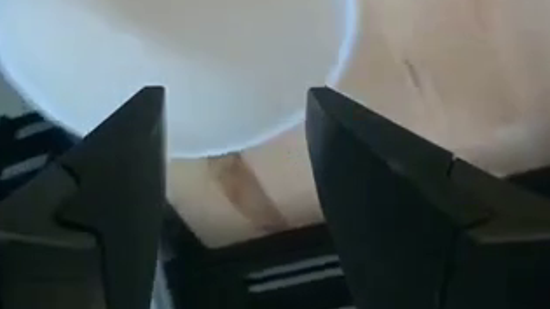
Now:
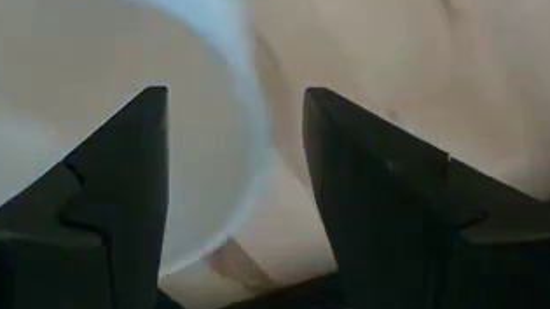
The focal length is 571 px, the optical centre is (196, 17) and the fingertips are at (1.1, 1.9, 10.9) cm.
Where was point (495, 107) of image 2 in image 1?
[504, 71]
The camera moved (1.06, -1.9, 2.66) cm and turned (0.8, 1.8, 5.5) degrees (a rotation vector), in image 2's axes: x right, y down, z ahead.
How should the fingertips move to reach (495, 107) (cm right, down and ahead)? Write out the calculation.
In image 1: (504, 71)
Lens distortion: small
Corrected for the turn = (504, 71) rotated by (-0.8, -1.8, -5.5) degrees = (486, 50)
Parallax in y = 50 − 107 = -57 px
Pixels from centre = 50 − 17 = 33 px
Depth = (focal length × move down − pixels from centre × move ahead) / parallax = (571 × (-1.9) − 33 × 2.66) / (-57) = (-1084.9 − 87.78) / (-57) = -1172.68 / (-57) = 20.6 cm
Right of the camera = (x − centre x) × depth / focal length = (495 − 196) × 20.6 / 571 = 10.8 cm
Down from the camera = (y − centre y) × depth / focal length = (107 − 17) × 20.6 / 571 = 3.2 cm
From the fingertips = (right, down, depth) − fingertips = (10.8, 3.2, 20.6) − (1.1, 1.9, 10.9) = (9.7, 1.3, 9.7) cm
Would the fingertips close on that exact spot? no
